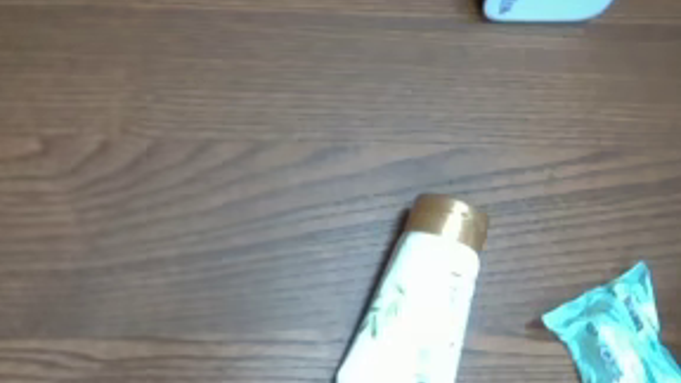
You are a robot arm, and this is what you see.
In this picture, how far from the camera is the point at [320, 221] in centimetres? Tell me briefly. Roughly 48.6 cm from the viewpoint.
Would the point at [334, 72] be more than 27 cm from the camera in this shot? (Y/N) Y
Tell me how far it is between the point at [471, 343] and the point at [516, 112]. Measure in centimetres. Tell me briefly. Just about 16.0 cm.
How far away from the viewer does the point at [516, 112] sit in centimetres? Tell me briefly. 51.9 cm, roughly.
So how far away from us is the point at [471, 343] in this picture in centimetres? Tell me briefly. Estimated at 47.4 cm.
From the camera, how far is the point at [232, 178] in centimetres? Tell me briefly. About 48.7 cm from the camera.
